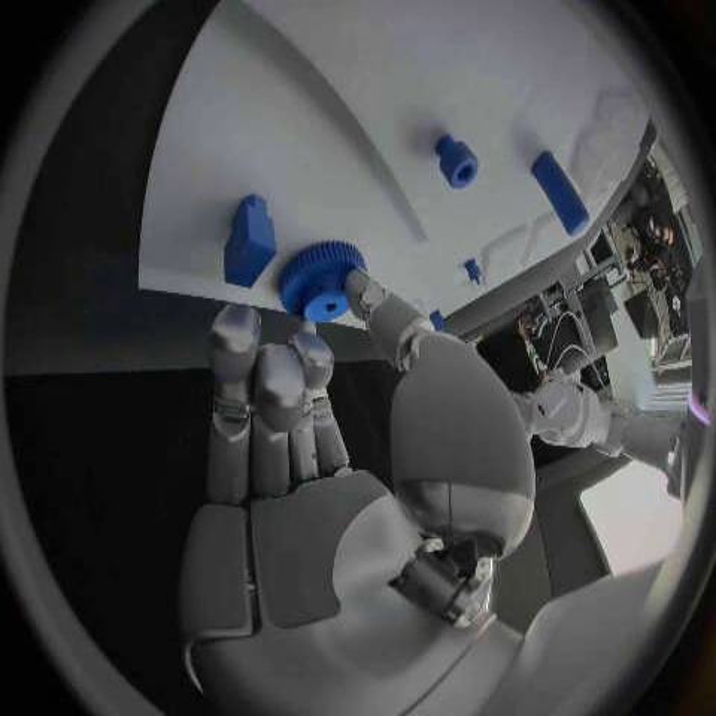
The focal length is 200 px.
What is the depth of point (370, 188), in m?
0.083
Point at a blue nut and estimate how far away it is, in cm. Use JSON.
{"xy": [458, 161], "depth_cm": 5.0}
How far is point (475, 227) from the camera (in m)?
0.122
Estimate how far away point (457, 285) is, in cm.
22.6
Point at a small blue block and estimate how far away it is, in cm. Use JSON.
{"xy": [249, 240], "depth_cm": 5.7}
